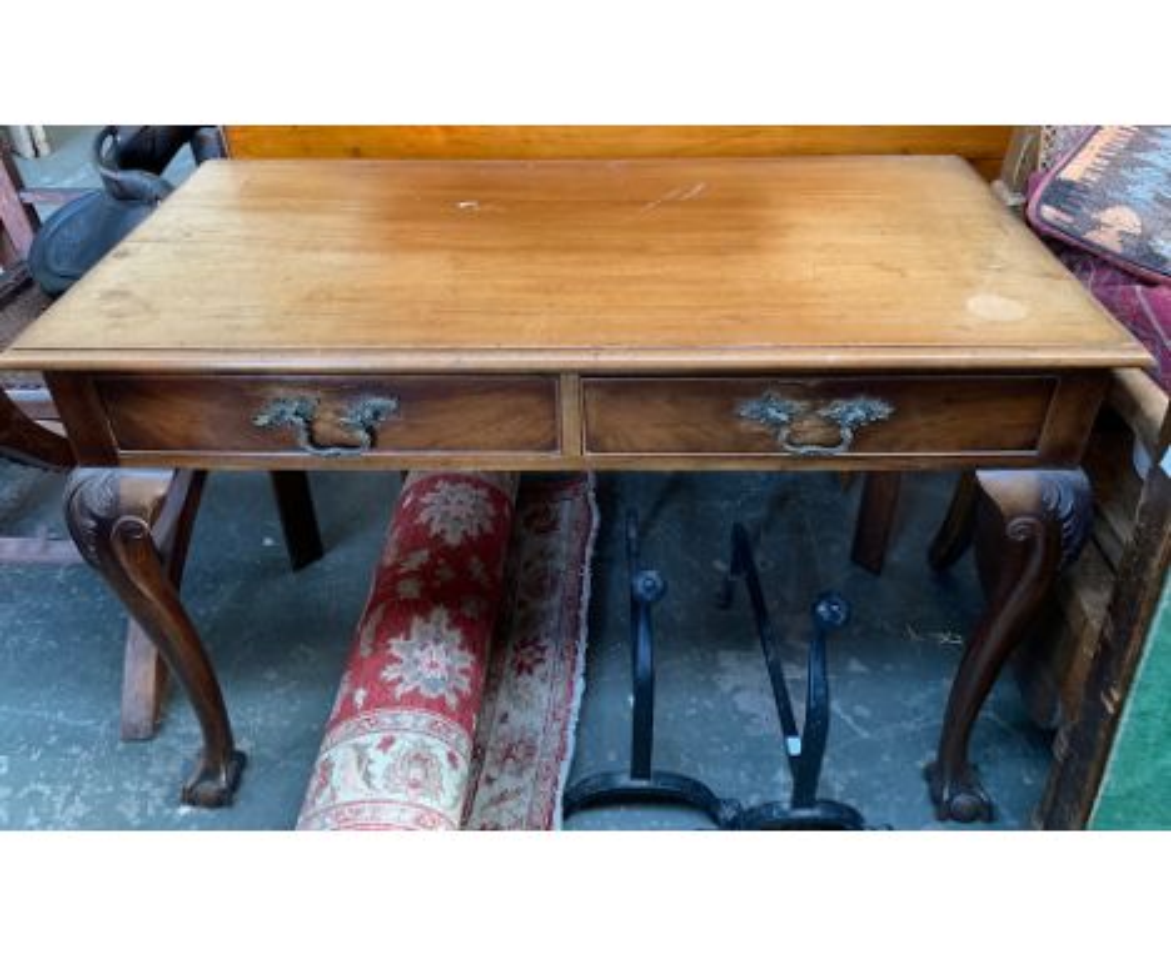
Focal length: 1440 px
<question>For a two-finger grasp, how wide is the rolled patterned rug near 416,661? No need to be exact.</question>
<answer>0.2 metres</answer>
<question>longest dimension the drawer front near 819,416
No need to be exact.</question>
<answer>0.5 metres</answer>
<question>which one is more distant the drawer front near 819,416 or the rolled patterned rug near 416,661</question>
<answer>the rolled patterned rug</answer>
<question>Looking at this photo, what's the depth of the dark wooden furniture leg near 1014,599? No need to be exact.</question>
<answer>1.7 metres</answer>
